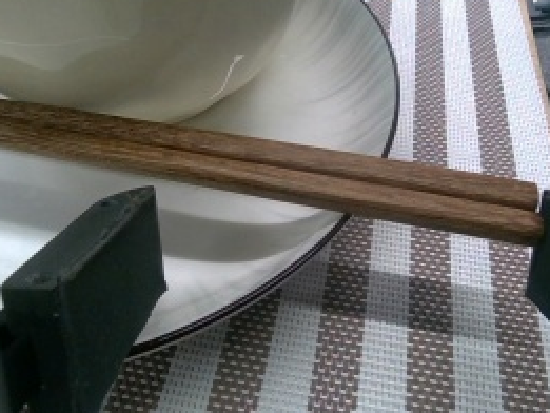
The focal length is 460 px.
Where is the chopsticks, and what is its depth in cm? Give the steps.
Position in the image: (207, 161)
Edge pixels: (196, 182), (205, 130)
Span in pixels = √((205 - 196)² + (182 - 130)²) = 53 px
Physical span ≈ 1.1 cm
Depth = focal length × physical span / span in pixels = 460 × 1.1 / 53 = 9.5 cm
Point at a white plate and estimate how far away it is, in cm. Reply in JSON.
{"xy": [329, 93], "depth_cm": 15.3}
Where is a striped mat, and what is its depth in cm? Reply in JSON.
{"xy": [428, 336], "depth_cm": 11.6}
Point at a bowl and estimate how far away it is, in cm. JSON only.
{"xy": [70, 20], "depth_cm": 8.8}
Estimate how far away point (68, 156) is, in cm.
9.7
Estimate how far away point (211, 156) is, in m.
0.091
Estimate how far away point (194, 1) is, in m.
0.094
